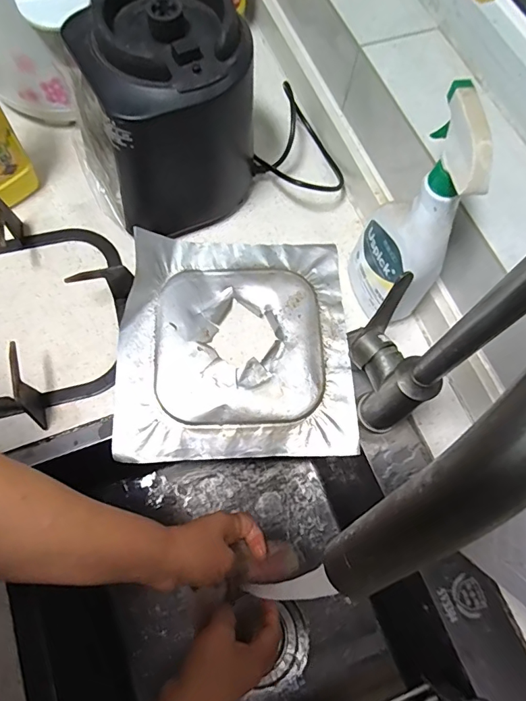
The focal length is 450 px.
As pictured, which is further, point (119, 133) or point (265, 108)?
point (265, 108)

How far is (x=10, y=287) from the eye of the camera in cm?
53.1

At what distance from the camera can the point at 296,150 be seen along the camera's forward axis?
631mm

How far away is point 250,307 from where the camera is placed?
53.5 centimetres

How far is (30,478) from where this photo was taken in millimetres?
323

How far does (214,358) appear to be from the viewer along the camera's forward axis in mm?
500

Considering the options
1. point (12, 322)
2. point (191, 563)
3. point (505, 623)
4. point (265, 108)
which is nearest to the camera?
point (191, 563)

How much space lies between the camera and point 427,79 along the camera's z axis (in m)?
0.51

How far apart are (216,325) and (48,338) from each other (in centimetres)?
19.1

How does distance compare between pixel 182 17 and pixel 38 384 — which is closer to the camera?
pixel 182 17

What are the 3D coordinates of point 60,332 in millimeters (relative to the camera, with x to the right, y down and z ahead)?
(-232, -20, 512)

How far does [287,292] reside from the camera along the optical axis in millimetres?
543

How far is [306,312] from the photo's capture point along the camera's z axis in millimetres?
539

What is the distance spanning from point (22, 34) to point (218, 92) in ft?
1.32

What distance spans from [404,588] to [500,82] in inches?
24.69

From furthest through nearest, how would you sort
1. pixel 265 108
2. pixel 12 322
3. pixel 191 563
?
pixel 265 108 → pixel 12 322 → pixel 191 563

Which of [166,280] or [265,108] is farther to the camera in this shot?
[265,108]

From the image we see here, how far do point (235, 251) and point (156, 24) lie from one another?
0.24 metres

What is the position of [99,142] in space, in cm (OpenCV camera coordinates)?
(-17.8, -22.5, 48.9)

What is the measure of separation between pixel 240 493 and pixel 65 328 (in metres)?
0.34

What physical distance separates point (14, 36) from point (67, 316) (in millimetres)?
419

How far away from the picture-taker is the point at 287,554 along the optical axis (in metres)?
0.50

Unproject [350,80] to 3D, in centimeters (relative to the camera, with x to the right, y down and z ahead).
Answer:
(10.6, -32.9, 56.0)
